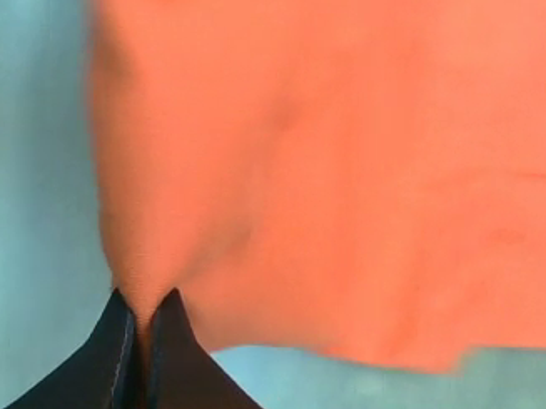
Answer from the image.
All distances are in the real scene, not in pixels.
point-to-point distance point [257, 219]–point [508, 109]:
11.0 centimetres
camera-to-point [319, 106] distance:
25.7 centimetres
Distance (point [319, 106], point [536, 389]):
15.0 centimetres
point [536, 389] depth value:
29.0 centimetres
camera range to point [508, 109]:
27.7 centimetres
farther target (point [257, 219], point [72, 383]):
Point [257, 219]
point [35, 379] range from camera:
24.6 centimetres
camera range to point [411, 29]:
26.4 centimetres
